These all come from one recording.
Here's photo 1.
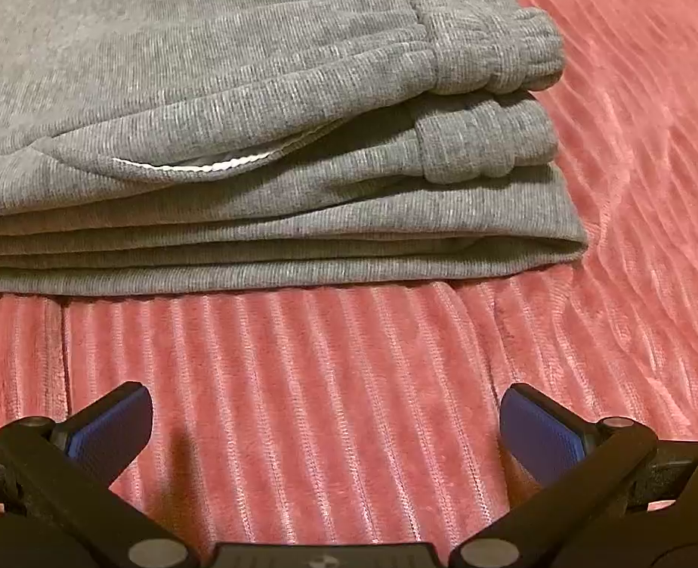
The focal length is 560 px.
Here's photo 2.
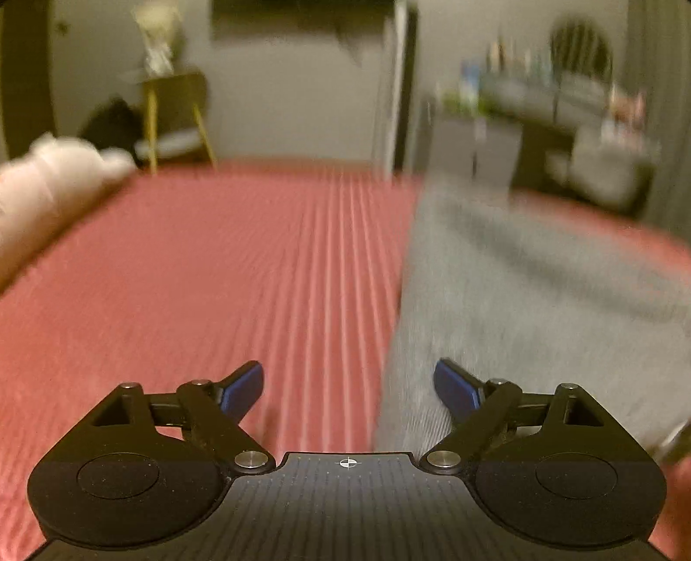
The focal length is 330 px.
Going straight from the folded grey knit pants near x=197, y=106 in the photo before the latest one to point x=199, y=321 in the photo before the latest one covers 0.078 m.
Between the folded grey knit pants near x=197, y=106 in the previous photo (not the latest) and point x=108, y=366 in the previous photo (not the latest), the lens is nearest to the folded grey knit pants near x=197, y=106 in the previous photo (not the latest).
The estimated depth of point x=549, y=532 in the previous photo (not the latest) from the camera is 0.063 m.
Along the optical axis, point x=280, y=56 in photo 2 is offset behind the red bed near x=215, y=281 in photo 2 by 1.111 m.
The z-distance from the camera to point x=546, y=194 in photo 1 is 0.198 m.
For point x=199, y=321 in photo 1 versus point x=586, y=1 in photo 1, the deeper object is point x=586, y=1 in photo 1.
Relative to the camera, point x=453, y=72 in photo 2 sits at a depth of 1.324 m.
